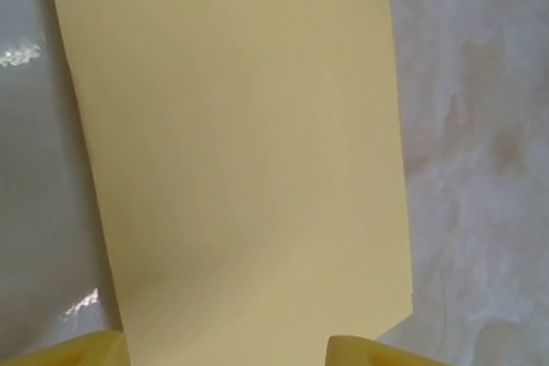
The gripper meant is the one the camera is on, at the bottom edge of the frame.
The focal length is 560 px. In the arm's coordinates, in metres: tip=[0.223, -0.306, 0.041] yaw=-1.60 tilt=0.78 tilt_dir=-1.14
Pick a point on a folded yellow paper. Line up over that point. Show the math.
Folded yellow paper: at (226, 125)
Where the gripper would land: (137, 308)
Offset right in the image ≈ 0.023 m
Offset up in the image ≈ 0.037 m
Image right, in the arm's axes = (cos(yaw), sin(yaw)) = (cos(-1.60), sin(-1.60)) = (-0.029, -1.000)
Image up, in the arm's axes = (-sin(yaw), cos(yaw)) = (1.000, -0.029)
Move = offset right × image right + offset up × image up = 0.023 × (-0.029, -1.000) + 0.037 × (1.000, -0.029) = (0.036, -0.024) m
Target = tip + move = (0.223, -0.306) + (0.036, -0.024) = (0.259, -0.330) m
Length of the move = √(0.036² + (-0.024)²) = 0.043 m
Lined up before the move (within 0.02 m)? 0.043 ≥ 0.02, so no
